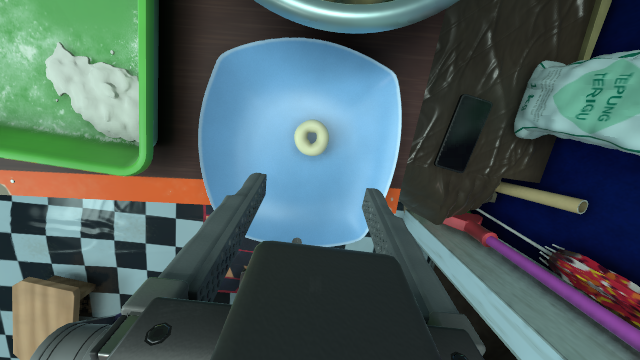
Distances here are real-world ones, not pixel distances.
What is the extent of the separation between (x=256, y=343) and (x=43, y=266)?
117.8 cm

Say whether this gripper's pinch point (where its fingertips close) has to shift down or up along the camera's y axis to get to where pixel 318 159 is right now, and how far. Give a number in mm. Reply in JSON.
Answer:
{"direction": "up", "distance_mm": 37}

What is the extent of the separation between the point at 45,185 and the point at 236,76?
12.64 inches

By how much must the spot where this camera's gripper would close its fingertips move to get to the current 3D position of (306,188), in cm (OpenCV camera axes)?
(-1.6, 0.4, 16.7)

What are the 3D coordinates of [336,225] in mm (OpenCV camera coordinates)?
(24, 66, 337)

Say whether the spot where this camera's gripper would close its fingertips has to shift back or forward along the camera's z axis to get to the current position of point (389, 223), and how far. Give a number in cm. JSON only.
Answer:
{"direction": "back", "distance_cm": 4.4}

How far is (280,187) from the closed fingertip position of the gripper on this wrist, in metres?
0.174

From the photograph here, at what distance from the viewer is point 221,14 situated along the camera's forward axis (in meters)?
0.285

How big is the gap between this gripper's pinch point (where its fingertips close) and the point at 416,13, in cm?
15.0

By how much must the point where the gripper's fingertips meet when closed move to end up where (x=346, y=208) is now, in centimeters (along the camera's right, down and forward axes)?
(4.2, 3.3, 16.9)

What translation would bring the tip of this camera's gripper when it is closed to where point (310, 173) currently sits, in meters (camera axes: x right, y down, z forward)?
(-0.010, -0.017, 0.162)

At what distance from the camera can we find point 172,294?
0.066m

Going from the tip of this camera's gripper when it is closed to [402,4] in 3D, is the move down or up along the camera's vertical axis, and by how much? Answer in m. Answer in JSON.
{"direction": "up", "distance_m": 0.135}

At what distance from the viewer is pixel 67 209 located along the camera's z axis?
0.711 metres

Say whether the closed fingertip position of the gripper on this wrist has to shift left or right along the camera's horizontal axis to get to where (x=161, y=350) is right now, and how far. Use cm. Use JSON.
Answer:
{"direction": "left", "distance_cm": 2.9}

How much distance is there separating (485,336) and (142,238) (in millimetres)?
1248

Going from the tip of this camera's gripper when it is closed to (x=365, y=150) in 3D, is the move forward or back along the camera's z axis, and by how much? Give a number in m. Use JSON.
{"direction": "forward", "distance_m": 0.152}

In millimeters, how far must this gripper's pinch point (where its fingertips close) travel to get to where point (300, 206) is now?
176

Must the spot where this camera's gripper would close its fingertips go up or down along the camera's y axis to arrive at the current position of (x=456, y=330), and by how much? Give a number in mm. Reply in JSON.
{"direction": "down", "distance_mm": 31}

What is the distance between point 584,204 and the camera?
1.394ft
